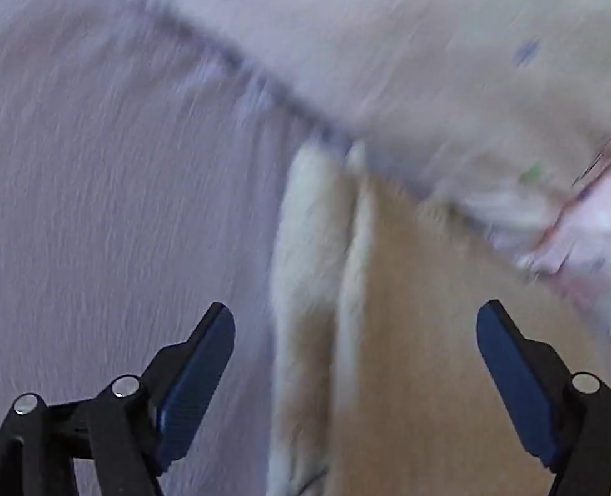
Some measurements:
Query: If I'm looking through this camera, how far away is the surface at (438, 351)? Give it in metres.
Result: 0.219
Query: If I'm looking through this camera, how far away is the surface at (480, 115)? Give it in metres.
Result: 0.207
Query: If I'm looking through this camera, how far away is the surface at (353, 119)? Give it in metres.
Result: 0.220
Query: If I'm looking through this camera, how far away is the surface at (112, 138)? Give it in metres.
Result: 0.147
Query: If I'm looking through this camera, how far away is the surface at (115, 135)? Give it in metres.
Result: 0.148
Query: If I'm looking through this camera, how far away is the surface at (393, 436)? Give it in metres.
Result: 0.171
Query: Please determine how far apart the surface at (326, 432) and the surface at (115, 135) are. Give it in metres.
Result: 0.156
